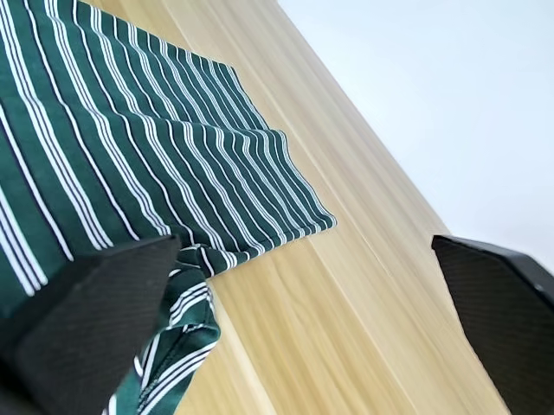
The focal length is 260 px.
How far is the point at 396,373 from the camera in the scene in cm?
28.9

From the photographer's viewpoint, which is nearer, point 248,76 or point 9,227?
point 9,227

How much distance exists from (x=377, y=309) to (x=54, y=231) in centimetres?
33.2

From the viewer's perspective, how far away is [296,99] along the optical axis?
55.3 centimetres

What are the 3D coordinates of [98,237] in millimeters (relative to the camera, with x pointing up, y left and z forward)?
(-9, 116, 166)

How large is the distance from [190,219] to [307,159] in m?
0.27

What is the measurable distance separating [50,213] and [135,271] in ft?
0.44

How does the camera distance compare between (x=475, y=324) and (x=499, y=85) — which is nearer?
(x=475, y=324)

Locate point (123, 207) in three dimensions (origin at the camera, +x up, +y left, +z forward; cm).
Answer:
(1.1, 11.2, 18.4)

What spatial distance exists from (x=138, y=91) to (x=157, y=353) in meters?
0.24

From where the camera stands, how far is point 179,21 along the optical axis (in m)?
0.40

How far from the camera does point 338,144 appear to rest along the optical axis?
0.57 meters

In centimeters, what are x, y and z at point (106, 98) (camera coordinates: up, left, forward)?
(10.7, 15.2, 22.7)

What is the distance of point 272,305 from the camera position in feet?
0.78

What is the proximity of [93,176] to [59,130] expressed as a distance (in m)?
0.04

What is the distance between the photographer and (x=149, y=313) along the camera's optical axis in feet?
0.24

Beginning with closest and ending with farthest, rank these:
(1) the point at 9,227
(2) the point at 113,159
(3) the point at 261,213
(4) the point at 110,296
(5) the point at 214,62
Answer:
(4) the point at 110,296, (1) the point at 9,227, (2) the point at 113,159, (3) the point at 261,213, (5) the point at 214,62

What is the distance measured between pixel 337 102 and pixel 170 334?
2.297 feet

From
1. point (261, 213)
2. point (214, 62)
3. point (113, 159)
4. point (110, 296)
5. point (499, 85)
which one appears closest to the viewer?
point (110, 296)

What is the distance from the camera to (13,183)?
0.15 metres

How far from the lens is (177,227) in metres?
0.20

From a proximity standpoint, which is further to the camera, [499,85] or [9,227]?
[499,85]

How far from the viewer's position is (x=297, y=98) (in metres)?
0.56
